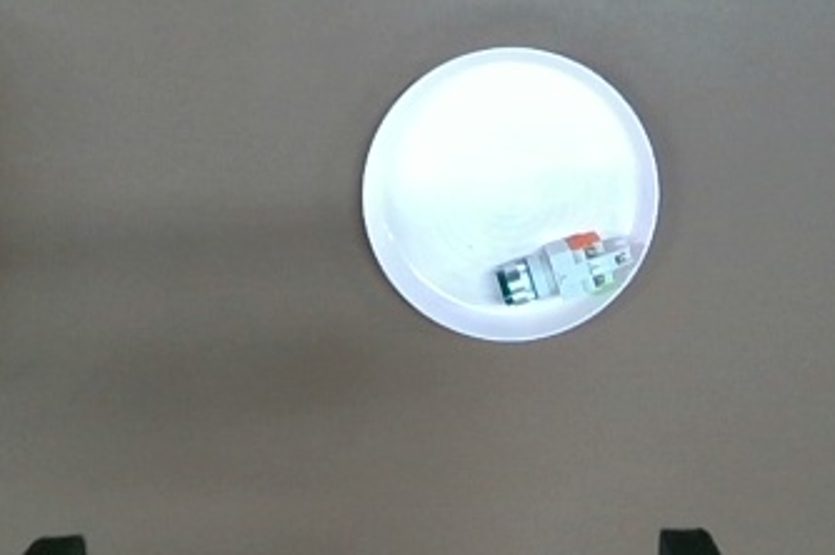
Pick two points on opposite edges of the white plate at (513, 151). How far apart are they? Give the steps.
Real size ~ 18.3 cm
Opposite edges: (449, 325), (572, 62)
Apparent size = sqrt((572 - 449)**2 + (325 - 62)**2) = 290 px
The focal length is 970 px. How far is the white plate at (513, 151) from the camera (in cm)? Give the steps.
Distance = focal length * real size / apparent size = 970 * 18.3 / 290 = 61.2 cm
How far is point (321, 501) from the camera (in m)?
0.653
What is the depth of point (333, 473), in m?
0.650
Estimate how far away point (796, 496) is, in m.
0.646
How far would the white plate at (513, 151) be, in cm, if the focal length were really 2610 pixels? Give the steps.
Distance = focal length * real size / apparent size = 2610 * 18.3 / 290 = 164.7 cm
